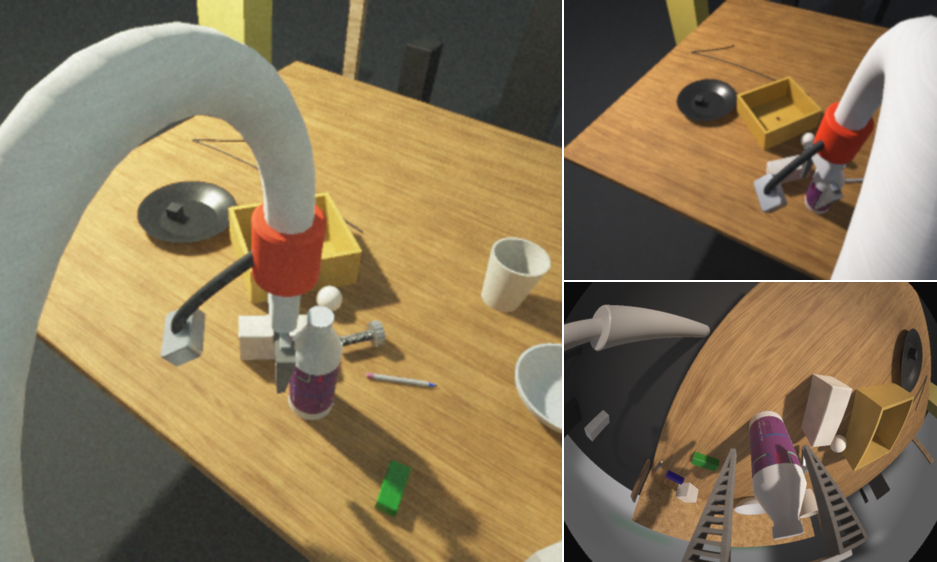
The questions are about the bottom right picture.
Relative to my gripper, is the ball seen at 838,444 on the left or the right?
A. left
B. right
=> B.
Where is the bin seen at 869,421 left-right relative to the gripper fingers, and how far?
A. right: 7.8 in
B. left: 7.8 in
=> A.
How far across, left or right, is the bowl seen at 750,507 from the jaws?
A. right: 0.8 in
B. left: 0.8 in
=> B.
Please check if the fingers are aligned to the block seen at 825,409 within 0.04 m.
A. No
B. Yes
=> A.
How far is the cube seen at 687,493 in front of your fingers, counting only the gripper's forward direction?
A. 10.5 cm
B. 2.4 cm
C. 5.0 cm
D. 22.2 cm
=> C.
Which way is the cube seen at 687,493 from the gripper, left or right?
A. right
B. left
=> B.
